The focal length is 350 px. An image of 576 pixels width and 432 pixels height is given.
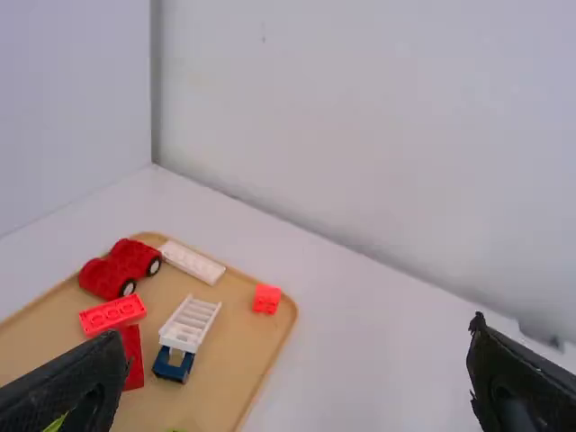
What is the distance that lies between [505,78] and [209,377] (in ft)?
1.672

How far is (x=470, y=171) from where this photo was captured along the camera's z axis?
0.516 metres

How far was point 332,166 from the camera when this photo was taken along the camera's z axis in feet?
1.949

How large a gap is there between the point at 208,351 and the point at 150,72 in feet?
1.586

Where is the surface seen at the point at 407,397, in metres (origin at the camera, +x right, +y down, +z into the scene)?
(0.131, 0.209, 0.410)

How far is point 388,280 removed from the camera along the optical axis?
1.895 ft

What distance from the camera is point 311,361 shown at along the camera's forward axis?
421mm

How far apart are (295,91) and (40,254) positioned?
430mm

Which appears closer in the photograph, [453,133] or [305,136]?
[453,133]

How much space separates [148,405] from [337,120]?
1.482 ft

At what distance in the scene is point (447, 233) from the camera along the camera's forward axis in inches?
22.50

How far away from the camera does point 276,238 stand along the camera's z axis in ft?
1.967

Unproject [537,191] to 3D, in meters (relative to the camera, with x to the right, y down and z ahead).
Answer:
(0.343, -0.040, 0.494)

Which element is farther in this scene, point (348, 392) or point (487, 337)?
point (348, 392)

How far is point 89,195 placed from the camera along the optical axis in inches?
22.79

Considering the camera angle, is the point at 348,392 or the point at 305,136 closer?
the point at 348,392

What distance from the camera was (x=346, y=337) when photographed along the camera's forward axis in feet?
1.519

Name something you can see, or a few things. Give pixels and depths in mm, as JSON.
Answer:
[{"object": "small red brick", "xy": [266, 300], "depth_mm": 445}, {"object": "red car", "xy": [121, 268], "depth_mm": 429}, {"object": "white plate", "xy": [192, 261], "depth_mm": 490}]
